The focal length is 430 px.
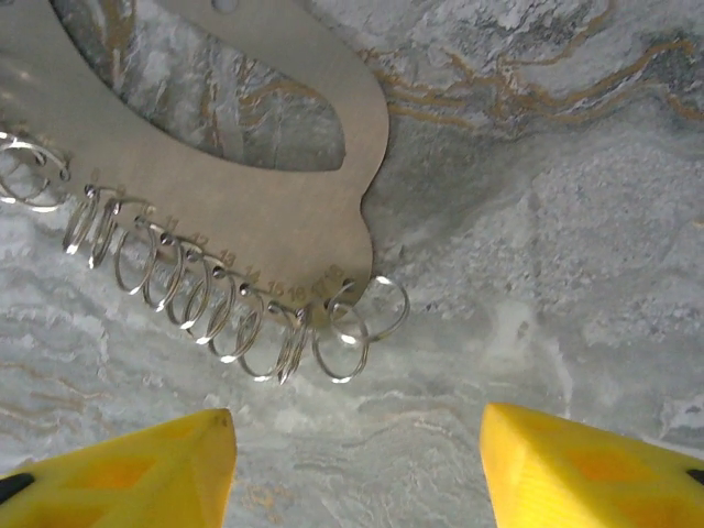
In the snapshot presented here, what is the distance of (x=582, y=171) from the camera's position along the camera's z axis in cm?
11.1

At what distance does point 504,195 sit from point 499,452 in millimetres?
65

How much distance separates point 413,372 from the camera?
12.8 cm

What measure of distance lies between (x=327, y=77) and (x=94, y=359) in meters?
0.124

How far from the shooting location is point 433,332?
125mm

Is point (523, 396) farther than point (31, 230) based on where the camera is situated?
No

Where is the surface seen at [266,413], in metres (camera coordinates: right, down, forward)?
(-0.028, 0.049, 0.140)

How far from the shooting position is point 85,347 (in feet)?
0.491

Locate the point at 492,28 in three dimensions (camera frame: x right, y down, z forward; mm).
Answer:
(36, -61, 109)

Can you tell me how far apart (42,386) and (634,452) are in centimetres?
18.3

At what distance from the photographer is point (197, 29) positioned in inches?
4.88

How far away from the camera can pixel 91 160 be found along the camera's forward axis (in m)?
0.137

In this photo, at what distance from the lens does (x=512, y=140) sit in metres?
0.113

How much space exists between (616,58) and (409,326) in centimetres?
8.7

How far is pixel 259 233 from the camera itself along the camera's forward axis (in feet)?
0.428

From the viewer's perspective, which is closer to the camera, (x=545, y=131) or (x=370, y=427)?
(x=545, y=131)

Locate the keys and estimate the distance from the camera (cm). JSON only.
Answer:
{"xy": [198, 215], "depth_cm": 13.3}

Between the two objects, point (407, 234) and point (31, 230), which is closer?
point (407, 234)
